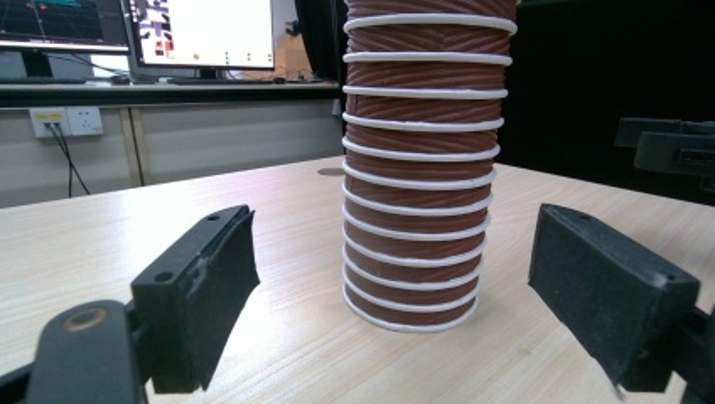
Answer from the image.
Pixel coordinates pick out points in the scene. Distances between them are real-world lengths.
From point (134, 212) to point (333, 66) it is 171 cm.
In this image, the depth of point (580, 155) is roughly 71 cm.
Point (215, 78) lies at roughly 173 cm from the camera.
